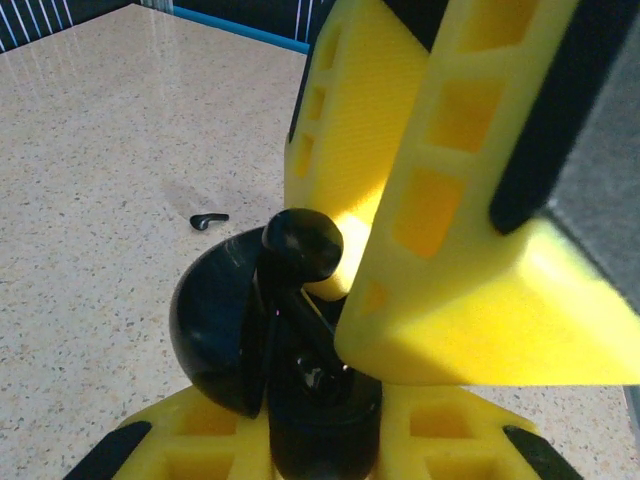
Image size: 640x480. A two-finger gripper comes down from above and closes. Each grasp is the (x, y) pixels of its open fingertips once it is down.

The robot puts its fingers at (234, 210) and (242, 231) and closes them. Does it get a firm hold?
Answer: No

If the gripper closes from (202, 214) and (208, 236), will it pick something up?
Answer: Yes

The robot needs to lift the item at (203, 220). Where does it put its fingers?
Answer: [[199, 203], [213, 250]]

